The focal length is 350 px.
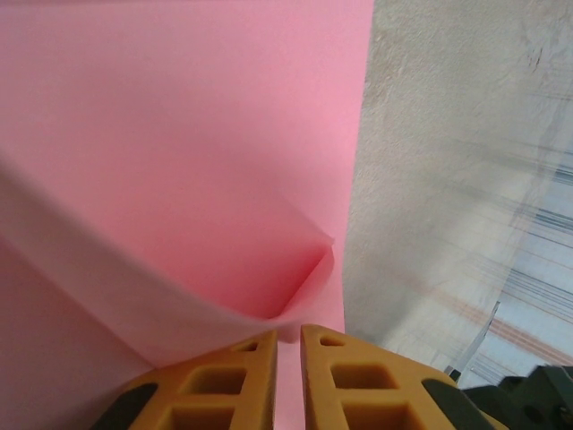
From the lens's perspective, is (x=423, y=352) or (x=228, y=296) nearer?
(x=228, y=296)

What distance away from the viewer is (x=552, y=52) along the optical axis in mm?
210

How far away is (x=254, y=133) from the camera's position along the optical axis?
0.07m

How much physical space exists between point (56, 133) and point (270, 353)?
5.8cm

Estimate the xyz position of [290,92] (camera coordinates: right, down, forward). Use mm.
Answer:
(2, -24, 69)

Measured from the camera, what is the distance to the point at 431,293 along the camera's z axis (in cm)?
21.7

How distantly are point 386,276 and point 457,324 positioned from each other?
10.04 inches

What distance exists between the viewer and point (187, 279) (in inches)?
2.63

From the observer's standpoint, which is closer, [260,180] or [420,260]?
[260,180]

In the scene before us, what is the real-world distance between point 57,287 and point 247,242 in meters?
0.04

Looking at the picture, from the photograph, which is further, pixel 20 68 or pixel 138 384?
pixel 138 384

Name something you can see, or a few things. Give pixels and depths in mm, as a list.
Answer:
- paper [179, 134]: 54 mm

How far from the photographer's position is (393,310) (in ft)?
0.56

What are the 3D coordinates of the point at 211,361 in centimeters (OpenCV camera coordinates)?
(-1.5, 3.1, 7.2)

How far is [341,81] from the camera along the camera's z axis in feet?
0.25

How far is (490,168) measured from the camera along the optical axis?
20.5cm

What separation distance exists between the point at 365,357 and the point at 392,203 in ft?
0.21

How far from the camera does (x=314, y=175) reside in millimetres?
85
